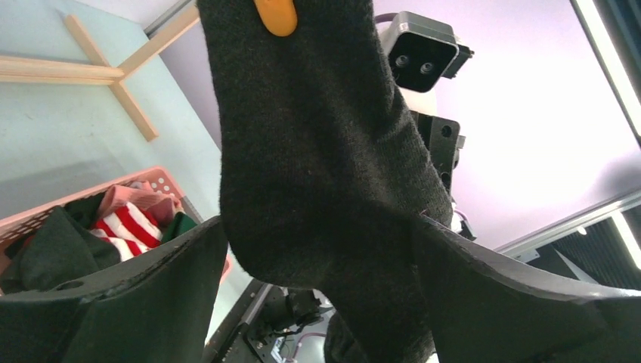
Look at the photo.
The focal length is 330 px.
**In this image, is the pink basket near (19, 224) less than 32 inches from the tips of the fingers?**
Yep.

